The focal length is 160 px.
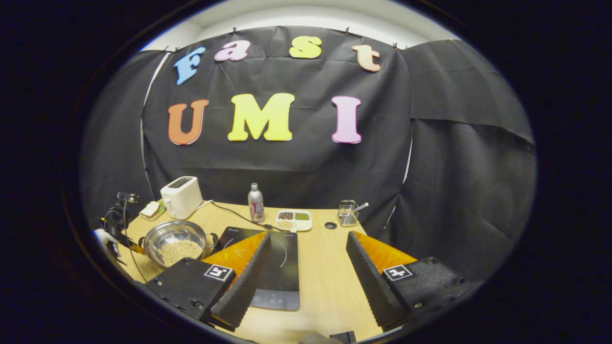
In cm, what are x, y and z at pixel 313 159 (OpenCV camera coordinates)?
(3.3, -9.4, 79.7)

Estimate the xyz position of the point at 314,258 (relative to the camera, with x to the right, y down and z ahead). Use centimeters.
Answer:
(2.4, 31.6, 45.0)

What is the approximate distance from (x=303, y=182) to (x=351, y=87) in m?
0.674

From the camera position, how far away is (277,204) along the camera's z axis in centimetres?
86.4

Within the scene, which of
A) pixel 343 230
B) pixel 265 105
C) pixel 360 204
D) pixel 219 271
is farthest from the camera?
pixel 360 204

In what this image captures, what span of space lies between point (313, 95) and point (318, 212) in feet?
2.272

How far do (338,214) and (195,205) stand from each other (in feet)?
2.450

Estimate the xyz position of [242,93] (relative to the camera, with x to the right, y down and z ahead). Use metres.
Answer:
(-0.357, -0.512, 0.686)

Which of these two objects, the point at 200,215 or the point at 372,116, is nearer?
the point at 200,215

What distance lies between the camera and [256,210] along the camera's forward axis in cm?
61.9

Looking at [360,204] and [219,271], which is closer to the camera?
[219,271]

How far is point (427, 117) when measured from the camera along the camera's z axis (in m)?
0.602

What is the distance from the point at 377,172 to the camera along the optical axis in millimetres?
838

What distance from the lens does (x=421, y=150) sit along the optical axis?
26.96 inches

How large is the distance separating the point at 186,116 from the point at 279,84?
0.609m

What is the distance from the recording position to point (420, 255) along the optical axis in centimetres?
57.7

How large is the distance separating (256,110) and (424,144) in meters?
0.936

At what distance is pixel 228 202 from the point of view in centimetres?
82.4

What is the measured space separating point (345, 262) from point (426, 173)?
656 mm

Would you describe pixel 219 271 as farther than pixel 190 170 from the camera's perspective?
No

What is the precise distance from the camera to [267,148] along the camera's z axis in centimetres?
77.1

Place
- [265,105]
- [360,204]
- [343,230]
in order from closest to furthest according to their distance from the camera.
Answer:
[343,230] → [265,105] → [360,204]

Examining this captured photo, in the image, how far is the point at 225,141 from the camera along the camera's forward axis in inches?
28.93
